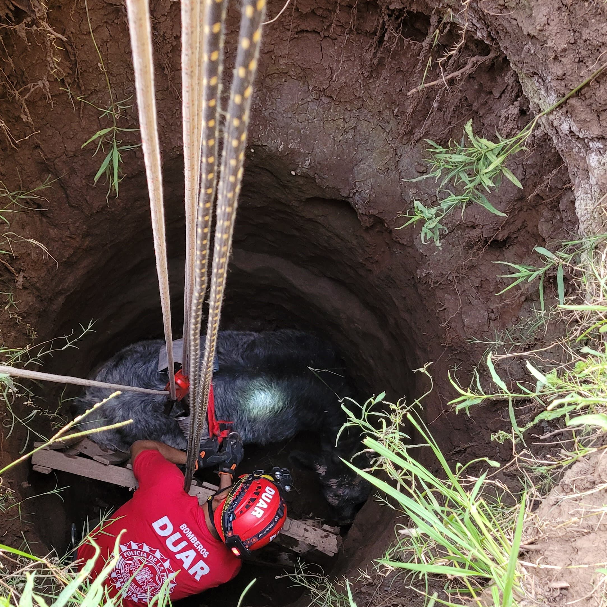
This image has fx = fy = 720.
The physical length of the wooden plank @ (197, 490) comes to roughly one hundred fourteen centimetres.
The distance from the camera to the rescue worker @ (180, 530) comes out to two hundred eighteen centimetres.
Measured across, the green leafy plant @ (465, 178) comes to twenty-eight centimetres.
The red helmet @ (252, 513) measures twenty-five centimetres across.
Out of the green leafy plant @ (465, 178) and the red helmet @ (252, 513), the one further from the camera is the red helmet.
